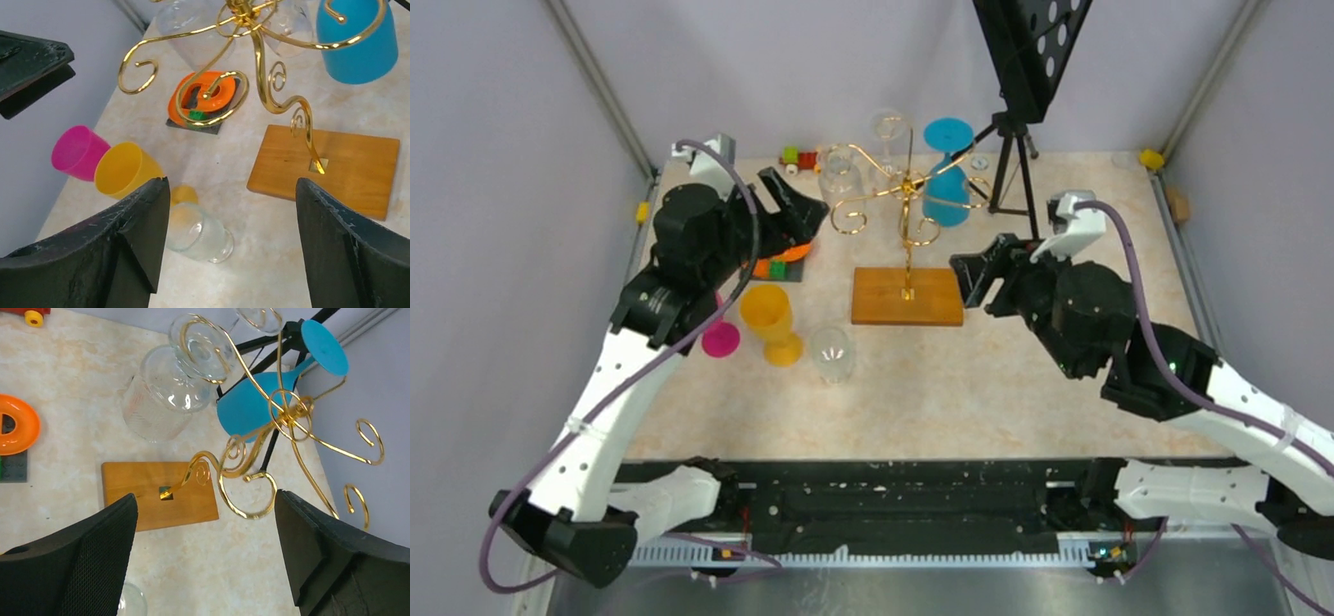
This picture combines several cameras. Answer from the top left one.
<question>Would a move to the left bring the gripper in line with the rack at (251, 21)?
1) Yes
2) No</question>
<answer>2</answer>
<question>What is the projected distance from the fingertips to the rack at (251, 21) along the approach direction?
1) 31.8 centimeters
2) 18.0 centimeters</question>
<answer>2</answer>
